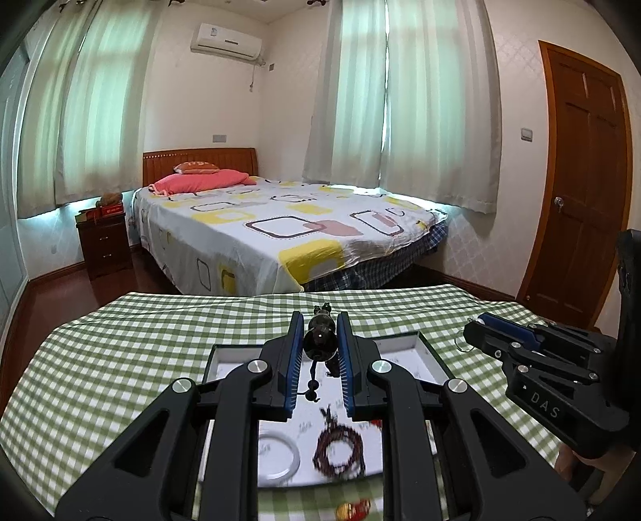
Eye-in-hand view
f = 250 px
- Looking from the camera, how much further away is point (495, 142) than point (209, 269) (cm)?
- 40.6 centimeters
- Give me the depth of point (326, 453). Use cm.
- 21.1 centimeters
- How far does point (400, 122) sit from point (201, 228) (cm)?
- 153.9 centimeters
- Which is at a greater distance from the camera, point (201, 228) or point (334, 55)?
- Point (334, 55)
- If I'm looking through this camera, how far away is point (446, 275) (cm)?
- 169.8 centimeters
